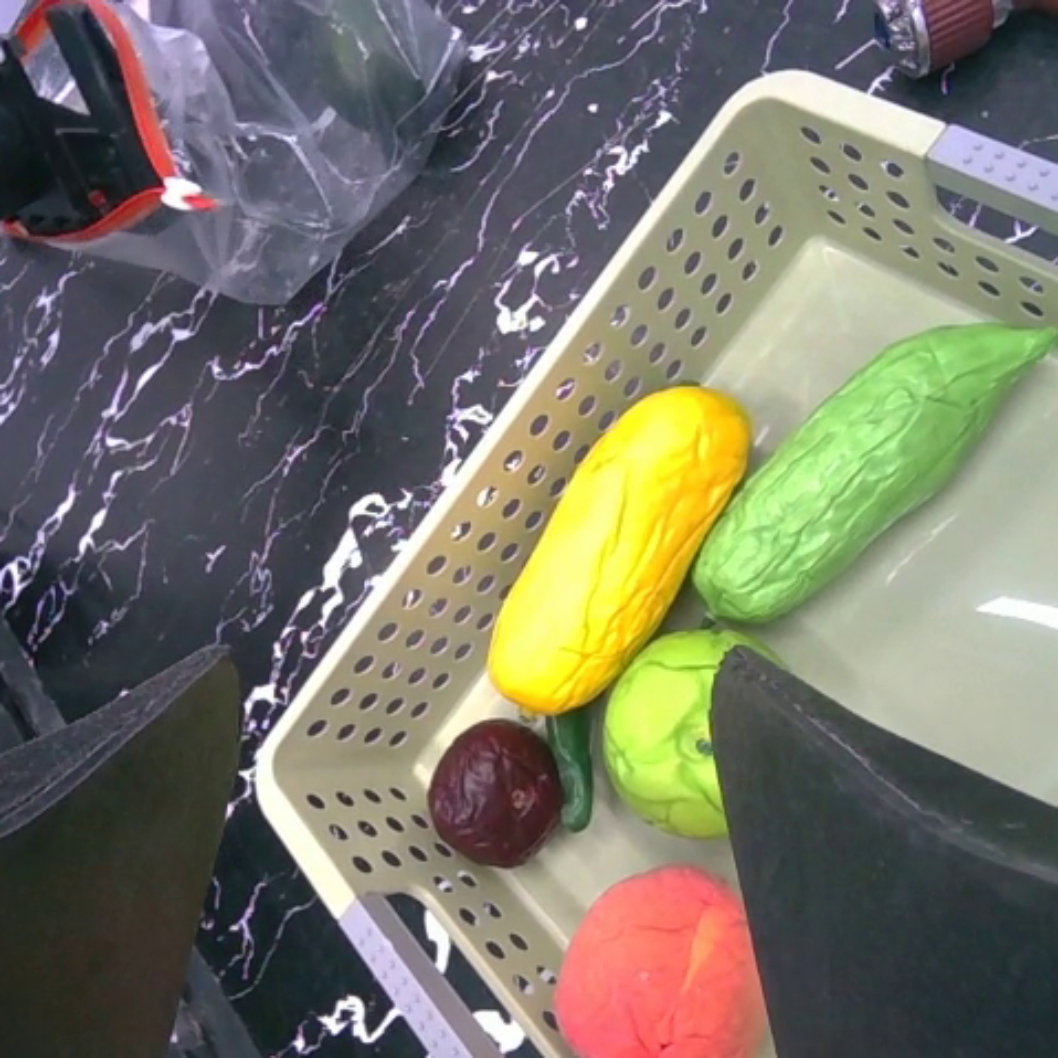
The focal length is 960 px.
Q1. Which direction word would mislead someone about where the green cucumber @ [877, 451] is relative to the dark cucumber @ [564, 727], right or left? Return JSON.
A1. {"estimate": "left"}

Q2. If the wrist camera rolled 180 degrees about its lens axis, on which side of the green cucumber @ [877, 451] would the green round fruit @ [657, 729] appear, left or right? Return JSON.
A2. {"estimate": "right"}

